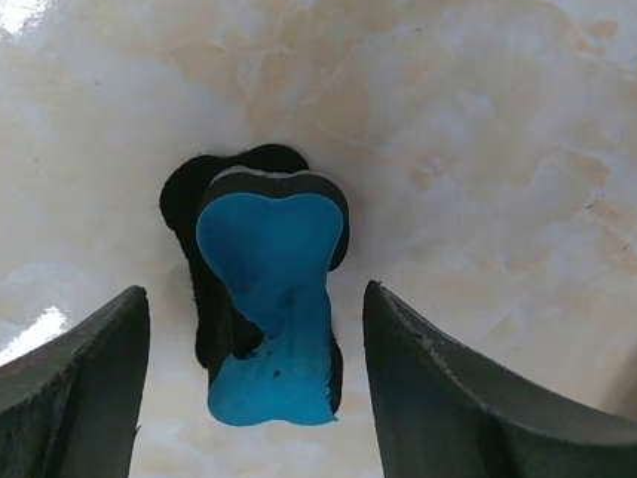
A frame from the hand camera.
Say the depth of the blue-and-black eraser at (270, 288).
Somewhere near 13.6cm.
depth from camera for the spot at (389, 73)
Roughly 13.8cm from the viewpoint.
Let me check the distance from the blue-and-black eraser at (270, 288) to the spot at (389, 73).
~5.8cm
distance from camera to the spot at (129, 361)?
12.7cm.
